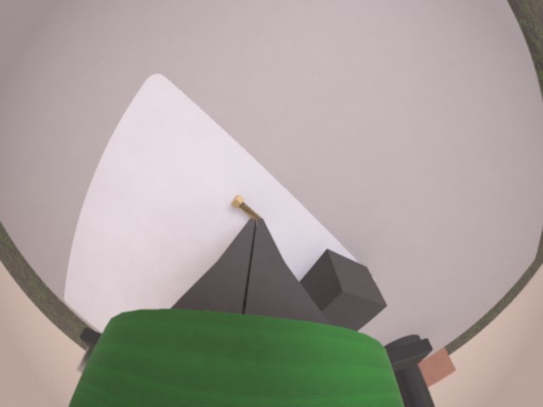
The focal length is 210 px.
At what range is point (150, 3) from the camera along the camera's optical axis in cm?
8.3

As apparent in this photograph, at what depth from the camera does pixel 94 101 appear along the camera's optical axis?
0.357 ft

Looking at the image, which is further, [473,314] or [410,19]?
[473,314]

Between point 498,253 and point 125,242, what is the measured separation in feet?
1.486

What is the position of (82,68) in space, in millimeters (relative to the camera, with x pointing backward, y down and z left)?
(-96, -106, 147)

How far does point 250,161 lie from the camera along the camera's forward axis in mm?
131

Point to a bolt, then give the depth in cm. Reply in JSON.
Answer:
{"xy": [244, 207], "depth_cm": 13.7}

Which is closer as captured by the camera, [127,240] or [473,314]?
[127,240]

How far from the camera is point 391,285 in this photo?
7.02 inches

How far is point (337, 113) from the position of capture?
0.119 m

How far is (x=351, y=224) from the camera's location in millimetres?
150

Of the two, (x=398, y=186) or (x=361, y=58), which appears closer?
(x=361, y=58)

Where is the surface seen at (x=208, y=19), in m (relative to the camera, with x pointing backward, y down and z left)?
(-0.094, -0.113, 0.039)

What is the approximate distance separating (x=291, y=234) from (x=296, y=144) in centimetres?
6.3

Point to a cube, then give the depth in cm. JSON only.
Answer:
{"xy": [343, 291], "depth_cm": 11.6}

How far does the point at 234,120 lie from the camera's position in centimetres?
12.1

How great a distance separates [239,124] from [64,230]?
22.3 centimetres

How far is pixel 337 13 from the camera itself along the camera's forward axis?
9.2 centimetres

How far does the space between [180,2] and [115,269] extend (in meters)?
0.236
